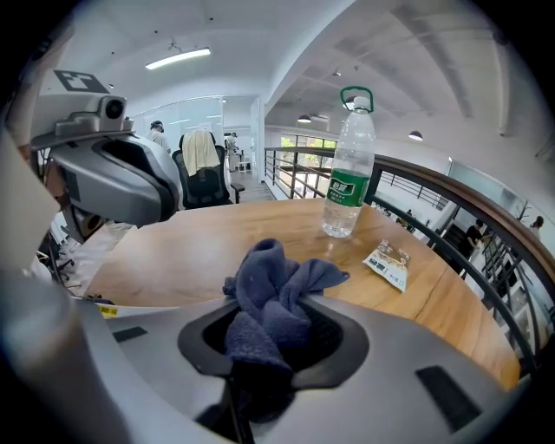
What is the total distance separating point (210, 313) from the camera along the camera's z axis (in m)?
0.065

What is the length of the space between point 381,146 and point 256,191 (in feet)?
17.579

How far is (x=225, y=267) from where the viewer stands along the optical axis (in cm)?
23.4

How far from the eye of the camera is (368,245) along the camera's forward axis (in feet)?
0.971

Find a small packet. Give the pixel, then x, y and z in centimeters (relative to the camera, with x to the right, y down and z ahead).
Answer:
(388, 264), at (22.4, 7.7, 21.3)

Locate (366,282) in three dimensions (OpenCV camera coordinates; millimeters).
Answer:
(168, 105, 208)

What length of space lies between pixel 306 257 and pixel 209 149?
1313 mm

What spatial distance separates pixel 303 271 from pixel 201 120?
3.858m

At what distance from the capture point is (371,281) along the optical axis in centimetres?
20.9

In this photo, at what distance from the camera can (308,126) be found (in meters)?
4.331

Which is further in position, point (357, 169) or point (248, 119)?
point (248, 119)

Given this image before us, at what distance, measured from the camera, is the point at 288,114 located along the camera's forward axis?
3997 millimetres

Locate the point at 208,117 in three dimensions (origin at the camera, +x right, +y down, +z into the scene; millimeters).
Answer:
(-1636, -2592, 2341)

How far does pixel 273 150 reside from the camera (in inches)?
98.14

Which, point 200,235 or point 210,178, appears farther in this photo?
point 210,178

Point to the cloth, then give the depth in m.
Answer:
(270, 299), 0.085 m

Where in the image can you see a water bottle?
[347,174]

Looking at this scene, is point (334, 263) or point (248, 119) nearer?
point (334, 263)

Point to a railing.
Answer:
[451,235]

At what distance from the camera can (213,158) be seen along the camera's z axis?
1090 mm

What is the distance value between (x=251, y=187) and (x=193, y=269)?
3288 millimetres
